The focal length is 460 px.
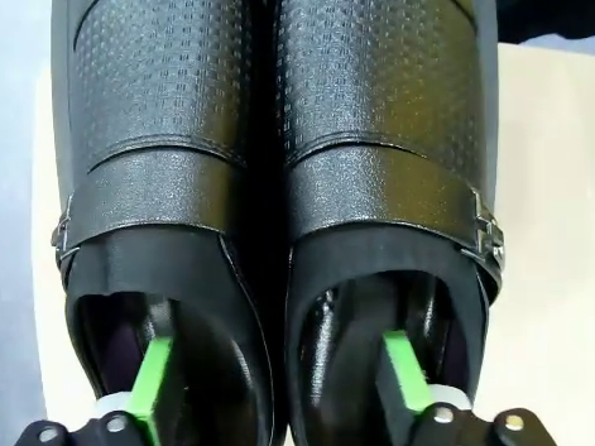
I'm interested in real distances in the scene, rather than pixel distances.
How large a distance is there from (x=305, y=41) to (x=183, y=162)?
4.9cm

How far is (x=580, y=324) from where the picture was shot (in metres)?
0.290

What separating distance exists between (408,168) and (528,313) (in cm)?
23.6

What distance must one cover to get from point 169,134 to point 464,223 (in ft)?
0.268

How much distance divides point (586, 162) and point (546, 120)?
0.045 m

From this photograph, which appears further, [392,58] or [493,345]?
[493,345]

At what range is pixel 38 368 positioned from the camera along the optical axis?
1.202 m

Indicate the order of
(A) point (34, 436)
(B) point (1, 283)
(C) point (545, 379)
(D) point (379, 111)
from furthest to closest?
(B) point (1, 283) → (C) point (545, 379) → (D) point (379, 111) → (A) point (34, 436)

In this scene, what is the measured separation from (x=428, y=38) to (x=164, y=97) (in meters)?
0.078

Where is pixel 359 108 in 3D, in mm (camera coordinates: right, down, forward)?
(16, -30, 118)

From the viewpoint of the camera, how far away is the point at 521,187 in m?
0.294

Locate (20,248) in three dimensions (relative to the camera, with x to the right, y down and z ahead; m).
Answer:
(-0.835, 0.075, 1.210)

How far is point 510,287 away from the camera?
0.292 m

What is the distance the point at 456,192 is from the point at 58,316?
29.4 centimetres

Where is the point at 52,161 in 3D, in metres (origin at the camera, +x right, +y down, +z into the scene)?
(-0.178, -0.045, 0.298)

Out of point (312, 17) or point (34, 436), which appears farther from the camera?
point (312, 17)

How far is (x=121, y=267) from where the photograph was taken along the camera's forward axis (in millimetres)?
108

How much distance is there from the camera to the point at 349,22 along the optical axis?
0.120m

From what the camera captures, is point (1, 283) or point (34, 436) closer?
point (34, 436)

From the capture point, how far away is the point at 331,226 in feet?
0.365

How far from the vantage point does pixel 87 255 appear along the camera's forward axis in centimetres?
11.3

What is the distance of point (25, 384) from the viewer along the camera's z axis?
3.948 feet

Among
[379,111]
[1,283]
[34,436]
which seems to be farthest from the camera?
[1,283]
